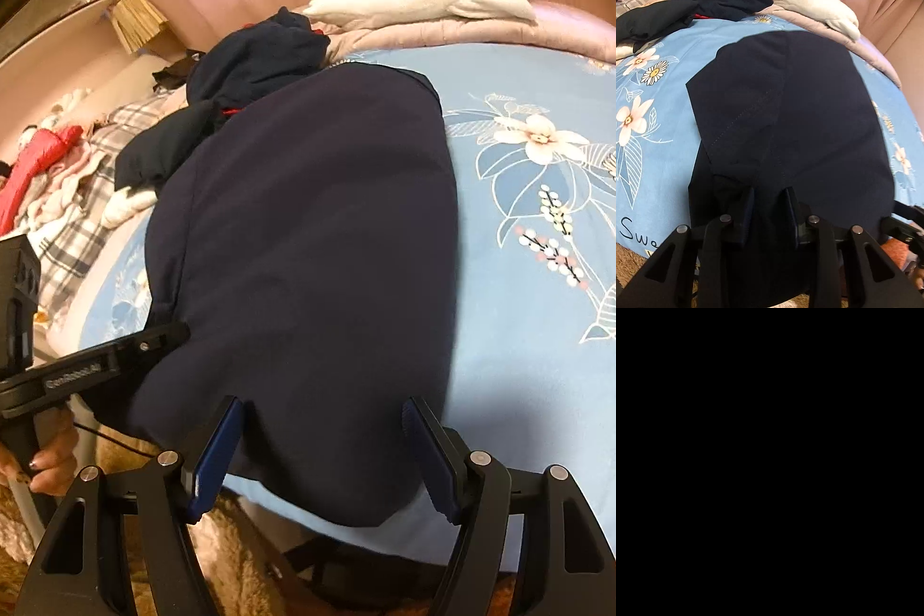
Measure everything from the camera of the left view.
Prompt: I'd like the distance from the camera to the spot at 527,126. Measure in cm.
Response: 19.7 cm

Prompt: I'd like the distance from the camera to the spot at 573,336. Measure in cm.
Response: 11.3 cm

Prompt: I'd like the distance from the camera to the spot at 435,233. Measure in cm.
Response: 14.1 cm

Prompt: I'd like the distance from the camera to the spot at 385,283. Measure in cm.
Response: 13.2 cm

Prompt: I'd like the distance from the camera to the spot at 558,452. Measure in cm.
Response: 9.2 cm

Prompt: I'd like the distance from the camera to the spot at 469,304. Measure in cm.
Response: 15.2 cm

